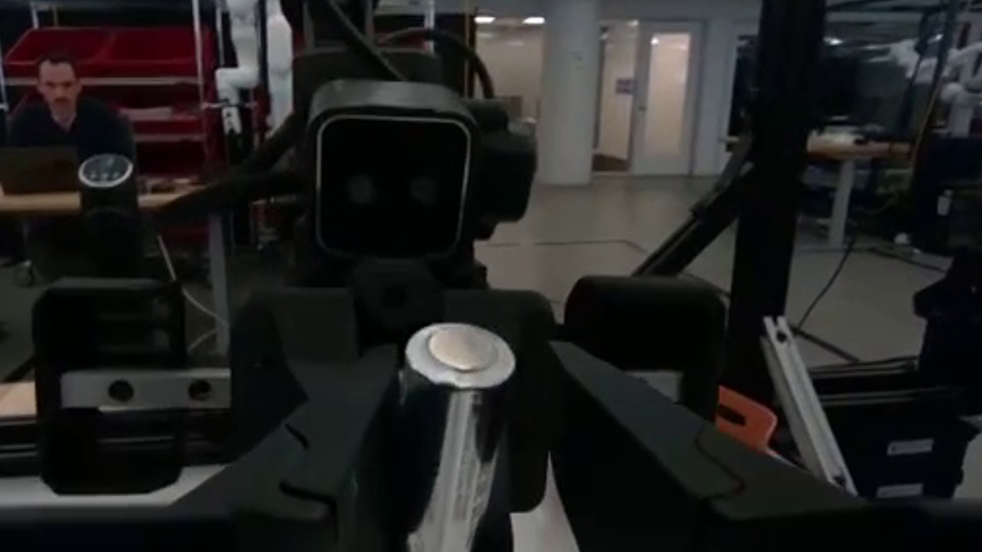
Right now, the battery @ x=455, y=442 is 2.3 cm from the gripper tips.
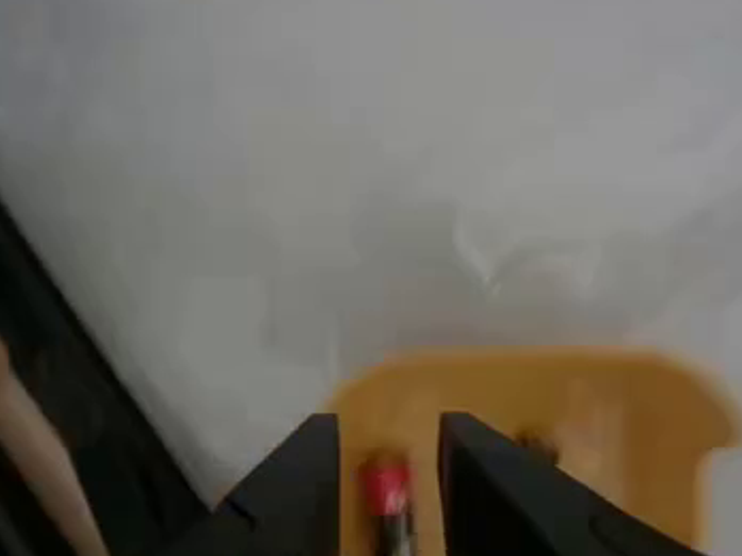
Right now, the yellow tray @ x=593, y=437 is 13.8 cm from the gripper tips.
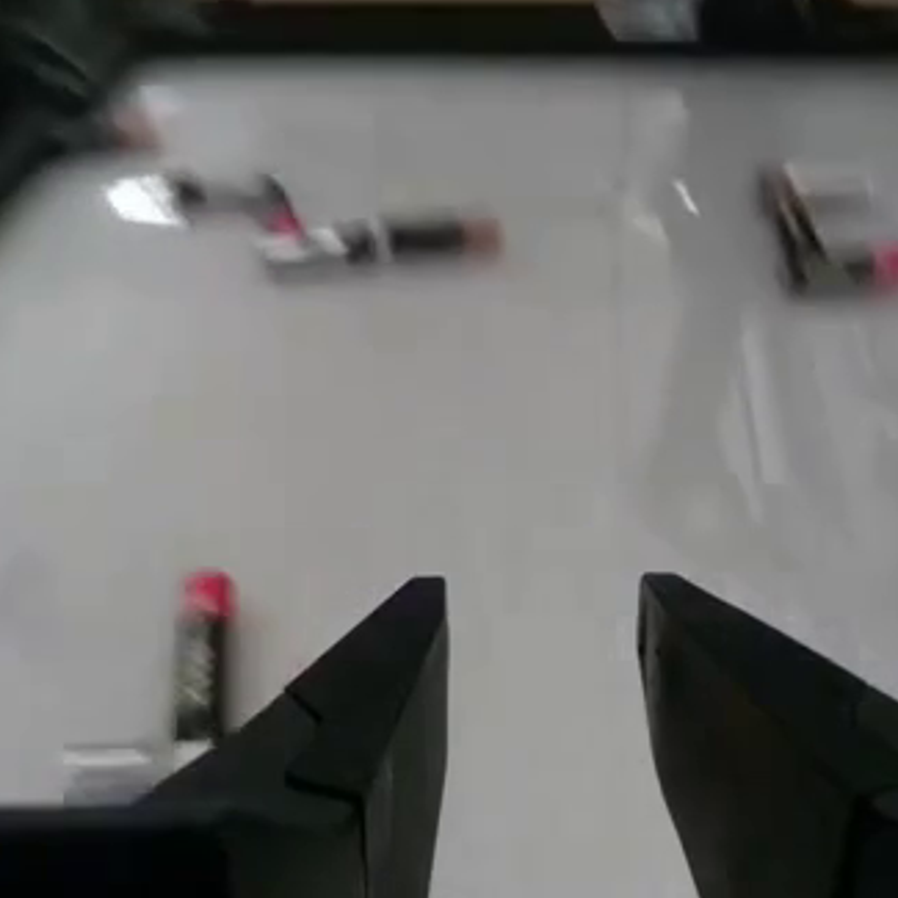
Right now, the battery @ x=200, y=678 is 15.0 cm from the gripper tips.
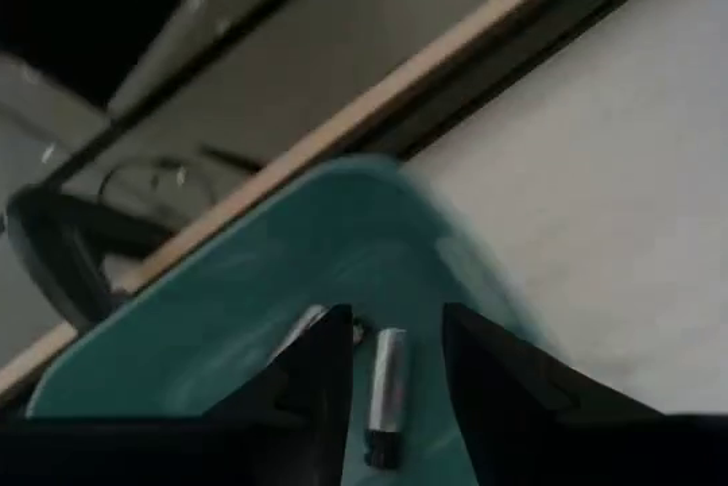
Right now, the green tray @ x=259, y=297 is 8.1 cm from the gripper tips.
